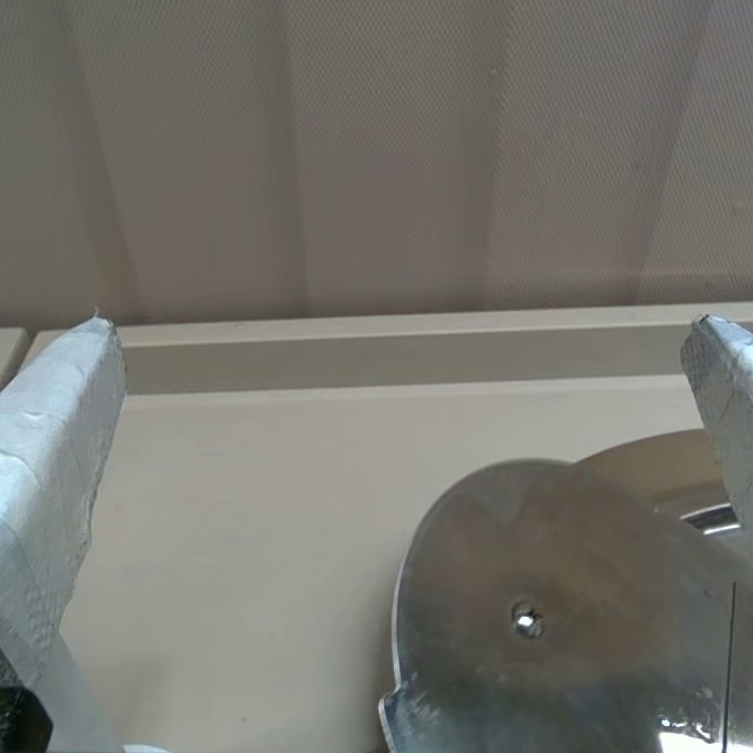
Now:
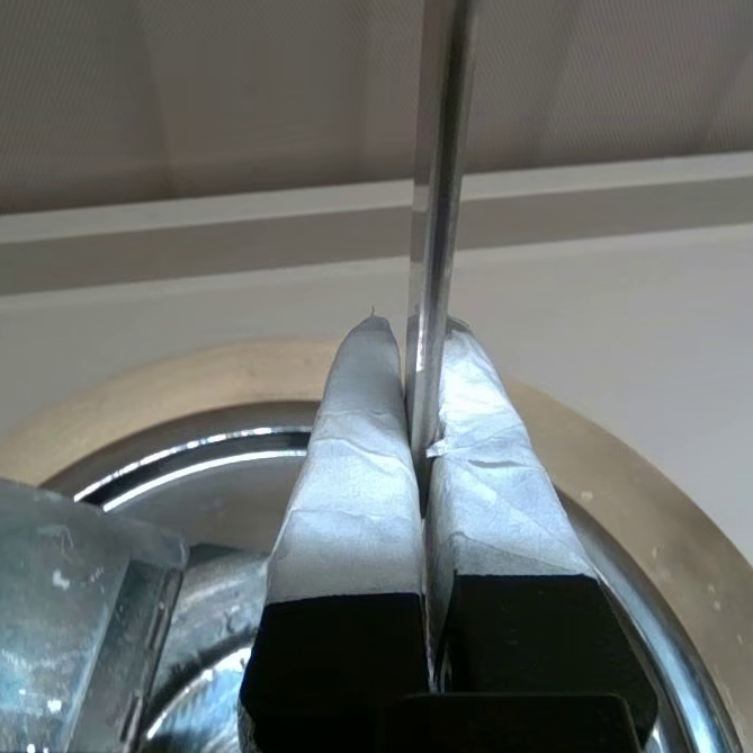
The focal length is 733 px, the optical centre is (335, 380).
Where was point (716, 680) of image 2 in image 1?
out of view
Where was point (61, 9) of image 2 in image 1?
[602, 145]
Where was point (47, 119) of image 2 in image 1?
[550, 236]
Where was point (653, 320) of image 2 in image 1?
out of view
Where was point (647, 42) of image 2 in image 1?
out of view
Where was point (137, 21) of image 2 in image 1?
[658, 157]
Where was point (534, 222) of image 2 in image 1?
out of view
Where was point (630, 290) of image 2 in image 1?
out of view
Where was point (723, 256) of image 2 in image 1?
out of view
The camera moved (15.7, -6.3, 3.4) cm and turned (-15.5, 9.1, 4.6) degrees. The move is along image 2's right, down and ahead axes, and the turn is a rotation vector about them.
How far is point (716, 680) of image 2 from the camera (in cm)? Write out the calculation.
Match in image 1: out of view, so can't triangulate
Depth ≈ 21.0 cm
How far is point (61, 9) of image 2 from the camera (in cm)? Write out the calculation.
Match in image 1: (602, 145)
Lens distortion: small
With the camera's turn undone = (602, 145) rotated by (15.5, -9.1, -4.6) degrees = (473, -103)
Parallax in x = 473 − 61 = 412 px
Pixels from centre = 473 − 335 = 138 px
Depth = (focal length × move right − pixels from centre × move ahead) / parallax = (733 × 15.7 − 138 × 3.4) / 412 = (11508.1 − 469.2) / 412 = 11038.9 / 412 = 26.8 cm
